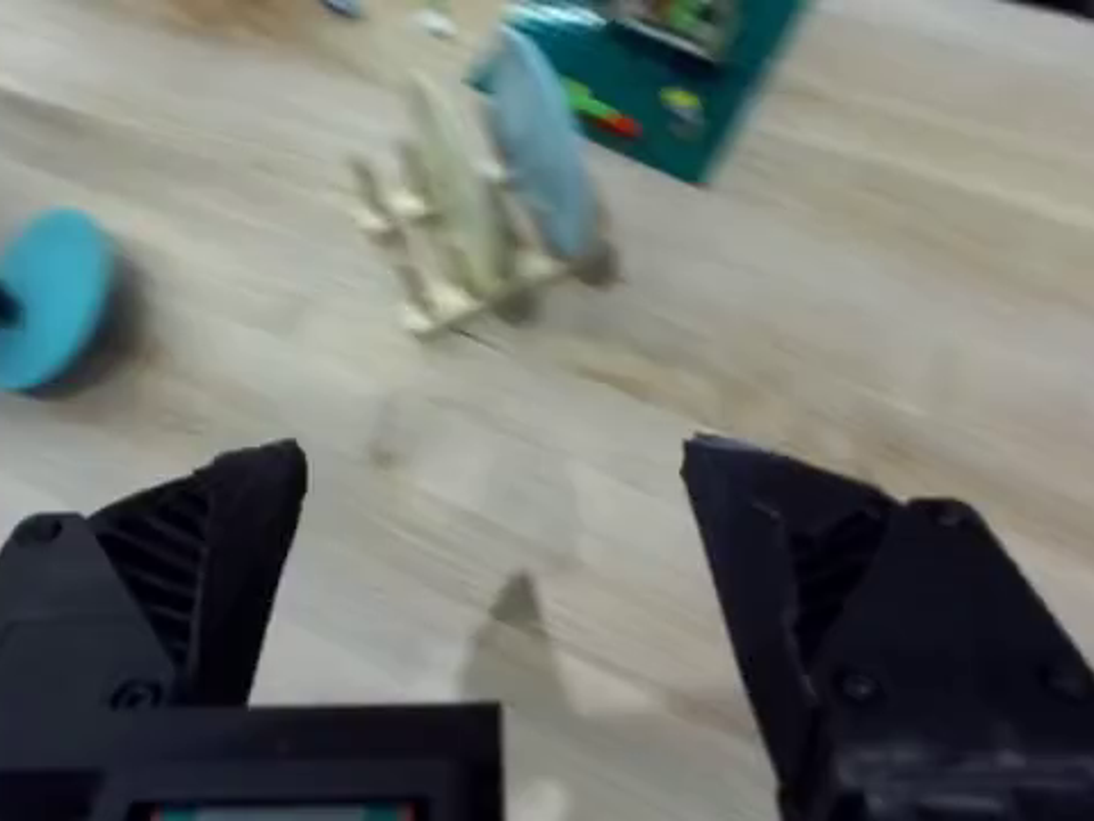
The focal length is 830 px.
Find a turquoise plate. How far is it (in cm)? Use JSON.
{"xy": [46, 290], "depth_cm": 49.8}
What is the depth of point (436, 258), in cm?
48.7
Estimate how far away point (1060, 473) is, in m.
0.410
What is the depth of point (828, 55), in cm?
50.2
